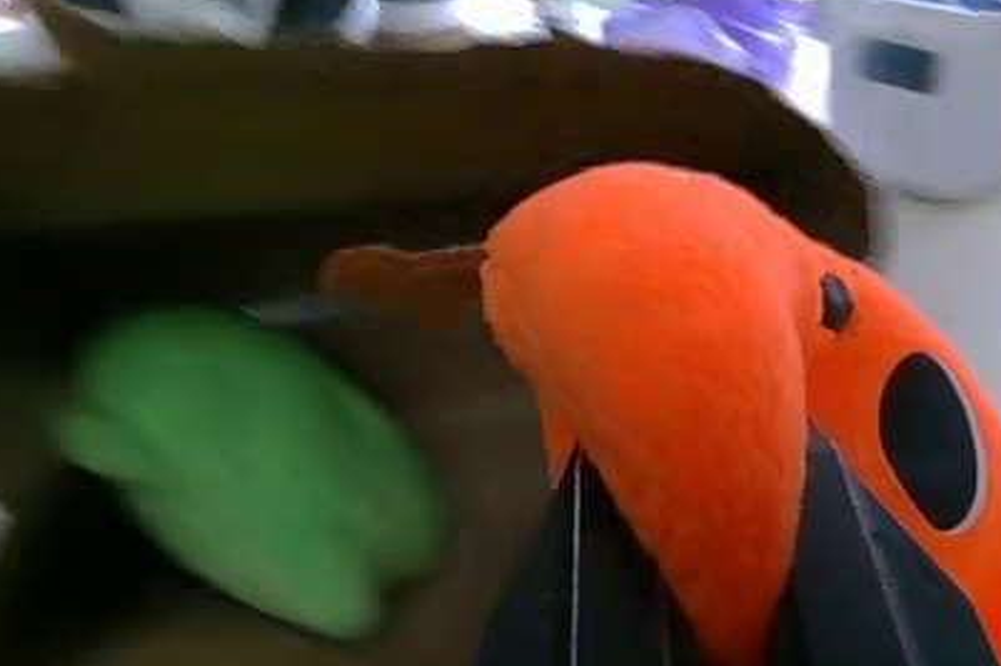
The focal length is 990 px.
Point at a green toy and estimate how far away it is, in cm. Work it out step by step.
Position in the image: (273, 480)
Endpoints: (98, 337), (396, 580)
Size in pixels = sqrt((396 - 98)^2 + (580 - 337)^2) = 385 px
Actual size: about 8.8 cm
Distance = focal length * actual size / size in pixels = 990 * 8.8 / 385 = 22.6 cm
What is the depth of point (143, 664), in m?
0.23
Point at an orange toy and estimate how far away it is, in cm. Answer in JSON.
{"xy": [677, 325], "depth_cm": 7.1}
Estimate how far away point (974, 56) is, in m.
0.42
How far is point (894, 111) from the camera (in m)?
0.45
